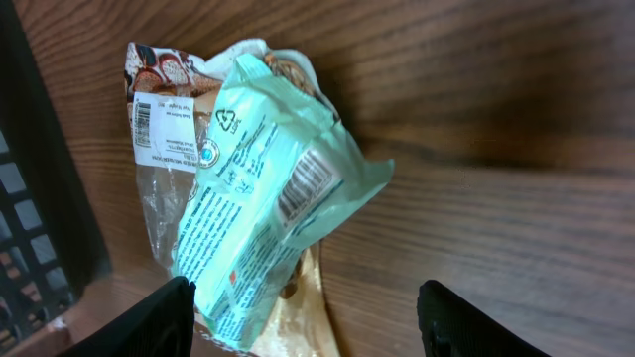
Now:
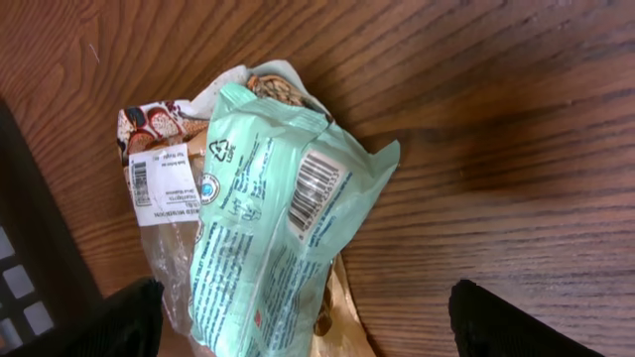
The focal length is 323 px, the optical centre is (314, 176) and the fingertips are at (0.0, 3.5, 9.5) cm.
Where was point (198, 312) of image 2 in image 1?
[181, 259]
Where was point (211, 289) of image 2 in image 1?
[196, 243]
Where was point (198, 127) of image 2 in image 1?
[208, 84]
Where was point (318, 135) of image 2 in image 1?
[322, 132]
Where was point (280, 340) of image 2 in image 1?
[248, 301]
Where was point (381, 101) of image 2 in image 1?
[390, 109]
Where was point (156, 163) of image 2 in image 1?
[161, 109]
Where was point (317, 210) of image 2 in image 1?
[305, 205]
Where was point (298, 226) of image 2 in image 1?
[284, 214]
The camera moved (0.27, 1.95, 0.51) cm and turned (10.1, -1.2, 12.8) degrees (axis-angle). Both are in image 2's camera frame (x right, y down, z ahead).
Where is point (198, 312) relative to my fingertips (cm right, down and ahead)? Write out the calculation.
In image 1: (181, 259)
Lens distortion: small
Corrected for the turn = (181, 259) rotated by (-10.1, 1.2, -12.8) degrees = (209, 351)
Disparity in y = 351 − 312 = 39 px
Pixels from centre = 351 − 176 = 175 px
Depth = (focal length × move down − pixels from centre × move ahead) / disparity = (323 × 1.95 − 175 × 0.51) / 39 = (629.85 − 89.25) / 39 = 540.6 / 39 = 13.9 cm
Right of the camera = (x − centre x) × depth / focal length = (198 − 314) × 13.9 / 323 = -5.0 cm
Down from the camera = (y − centre y) × depth / focal length = (312 − 176) × 13.9 / 323 = 5.9 cm
From the fingertips = (right, down, depth) − fingertips = (-5.0, 5.9, 13.9) − (0.0, 3.5, 9.5) = (-5.0, 2.4, 4.4) cm
Between the fingers? no
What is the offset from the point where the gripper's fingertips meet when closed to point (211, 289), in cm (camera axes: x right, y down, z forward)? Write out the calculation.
In image 1: (196, 243)
Lens distortion: small
Corrected for the turn = (196, 243) rotated by (-10.1, 1.2, -12.8) degrees = (222, 330)
Disparity in y = 330 − 289 = 41 px
Pixels from centre = 330 − 176 = 154 px
Depth = (focal length × move down − pixels from centre × move ahead) / disparity = (323 × 1.95 − 154 × 0.51) / 41 = (629.85 − 78.54) / 41 = 551.31 / 41 = 13.4 cm
Right of the camera = (x − centre x) × depth / focal length = (211 − 314) × 13.4 / 323 = -4.3 cm
Down from the camera = (y − centre y) × depth / focal length = (289 − 176) × 13.4 / 323 = 4.7 cm
From the fingertips = (right, down, depth) − fingertips = (-4.3, 4.7, 13.4) − (0.0, 3.5, 9.5) = (-4.3, 1.2, 3.9) cm
Between the fingers? no
